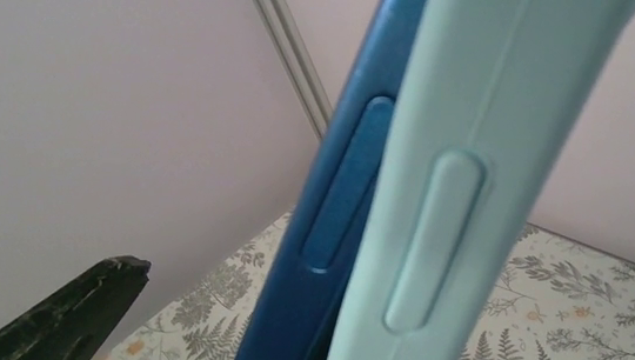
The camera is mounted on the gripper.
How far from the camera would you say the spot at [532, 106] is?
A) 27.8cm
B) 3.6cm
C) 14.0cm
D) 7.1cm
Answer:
B)
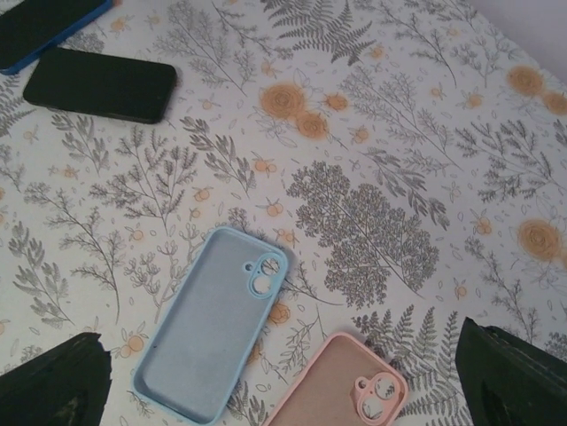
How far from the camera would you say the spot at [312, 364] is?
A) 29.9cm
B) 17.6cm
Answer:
A)
